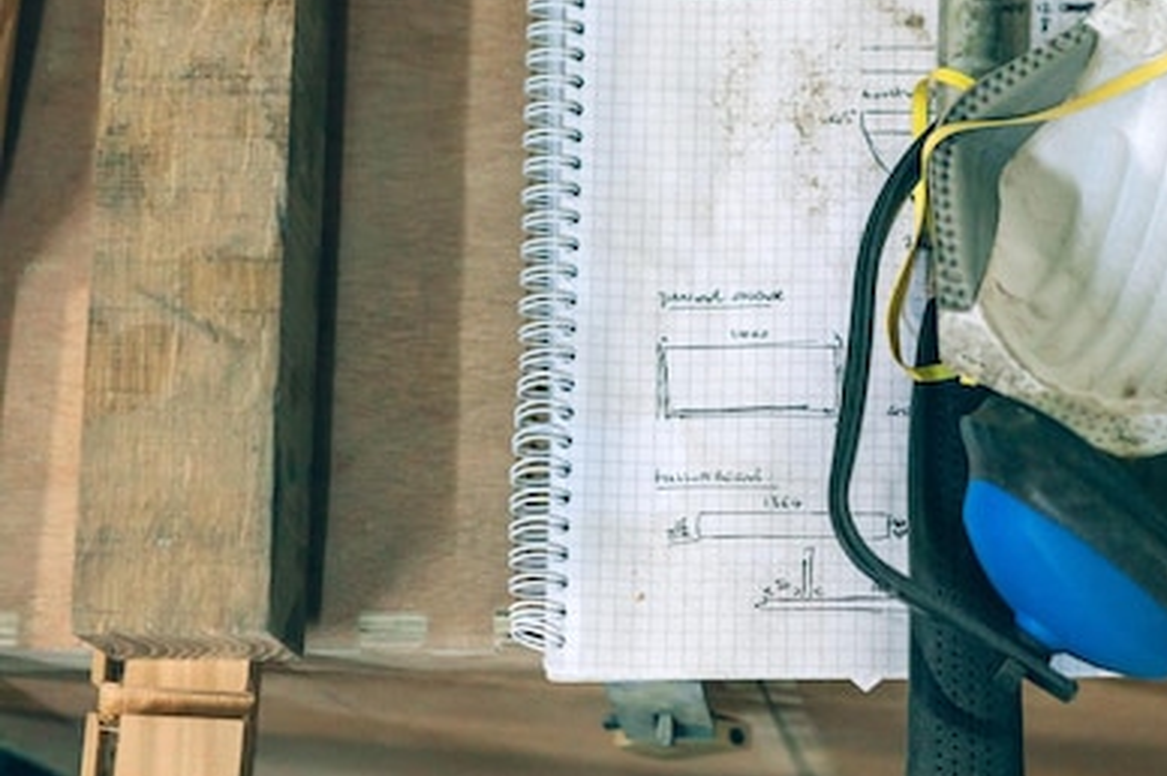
> How far away does the wooden plank located at (172, 729) sit from the point where this was shot in centimeters?
90.1 centimetres
> Could you estimate how far the white dust mask is from the camera in centimeters?
86.7 centimetres
> Give me the direct distance from the white dust mask located at (1147, 218) to the spiral notebook located at (783, 151). Report lengths in centimeters.
13.0 centimetres
